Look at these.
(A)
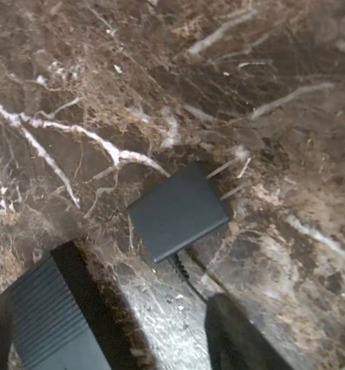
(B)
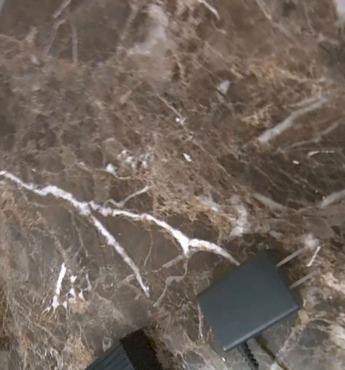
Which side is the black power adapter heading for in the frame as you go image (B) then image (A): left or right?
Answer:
Left
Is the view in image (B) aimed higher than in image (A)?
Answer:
Yes
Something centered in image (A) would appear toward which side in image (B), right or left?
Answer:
Right
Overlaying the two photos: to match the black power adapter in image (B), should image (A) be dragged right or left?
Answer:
Right
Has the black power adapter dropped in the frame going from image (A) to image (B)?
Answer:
Yes
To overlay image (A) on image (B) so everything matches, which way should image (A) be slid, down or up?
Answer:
Down
